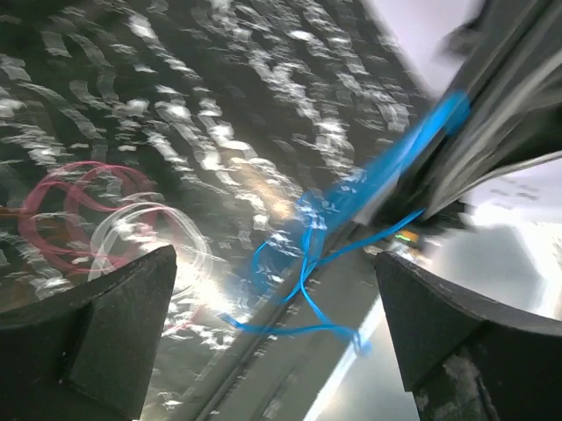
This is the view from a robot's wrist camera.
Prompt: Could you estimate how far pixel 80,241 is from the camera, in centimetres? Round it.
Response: 37cm

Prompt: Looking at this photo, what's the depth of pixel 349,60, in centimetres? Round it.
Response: 58cm

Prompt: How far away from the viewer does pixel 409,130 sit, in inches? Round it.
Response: 25in

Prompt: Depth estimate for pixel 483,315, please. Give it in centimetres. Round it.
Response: 8cm

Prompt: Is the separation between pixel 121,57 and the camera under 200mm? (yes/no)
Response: no

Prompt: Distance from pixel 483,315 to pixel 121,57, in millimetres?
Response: 457mm

